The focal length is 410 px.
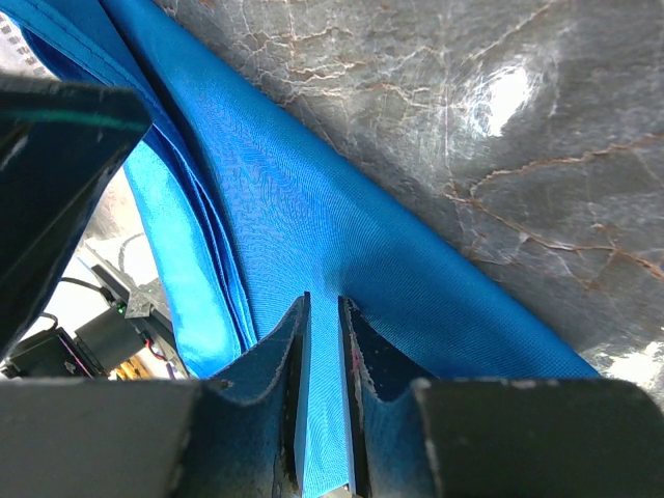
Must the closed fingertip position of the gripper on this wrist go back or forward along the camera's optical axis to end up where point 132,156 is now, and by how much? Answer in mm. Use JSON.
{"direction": "forward", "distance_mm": 26}

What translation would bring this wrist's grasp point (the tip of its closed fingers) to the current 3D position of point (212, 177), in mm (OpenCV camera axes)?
(-44, -49, 8)

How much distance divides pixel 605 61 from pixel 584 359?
6.6 centimetres

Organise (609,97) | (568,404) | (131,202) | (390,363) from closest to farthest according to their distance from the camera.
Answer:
(568,404), (609,97), (390,363), (131,202)

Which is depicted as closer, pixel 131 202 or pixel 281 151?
pixel 281 151

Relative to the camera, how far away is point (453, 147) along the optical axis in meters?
0.09

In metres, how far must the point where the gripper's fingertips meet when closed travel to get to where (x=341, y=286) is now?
0.01

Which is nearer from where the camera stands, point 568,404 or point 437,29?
point 568,404

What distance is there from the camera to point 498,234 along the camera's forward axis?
0.09 metres

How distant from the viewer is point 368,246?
0.12 metres

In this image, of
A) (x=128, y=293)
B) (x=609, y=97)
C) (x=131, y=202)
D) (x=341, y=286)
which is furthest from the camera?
(x=128, y=293)

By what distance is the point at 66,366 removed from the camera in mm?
420

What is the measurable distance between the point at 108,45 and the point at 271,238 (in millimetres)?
84

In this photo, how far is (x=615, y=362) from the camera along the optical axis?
0.295 feet

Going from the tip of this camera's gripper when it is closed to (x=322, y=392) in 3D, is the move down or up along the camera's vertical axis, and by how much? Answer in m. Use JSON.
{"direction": "down", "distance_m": 0.046}

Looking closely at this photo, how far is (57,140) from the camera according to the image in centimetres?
9.9

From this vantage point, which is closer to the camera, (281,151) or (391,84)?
(391,84)

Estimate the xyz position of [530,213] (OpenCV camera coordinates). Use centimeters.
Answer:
(4.2, -0.8, 8.4)

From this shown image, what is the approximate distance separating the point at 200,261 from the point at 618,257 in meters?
0.17

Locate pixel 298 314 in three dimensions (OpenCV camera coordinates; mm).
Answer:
(-10, 20, 125)

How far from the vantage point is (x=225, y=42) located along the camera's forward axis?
0.393 ft

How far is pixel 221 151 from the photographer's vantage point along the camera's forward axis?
0.467ft

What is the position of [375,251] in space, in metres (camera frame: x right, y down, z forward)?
(0.013, 0.000, 0.118)

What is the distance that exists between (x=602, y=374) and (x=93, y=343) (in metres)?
0.48

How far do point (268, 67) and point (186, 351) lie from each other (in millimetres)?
216

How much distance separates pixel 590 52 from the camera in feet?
0.21

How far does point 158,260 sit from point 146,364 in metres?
0.38
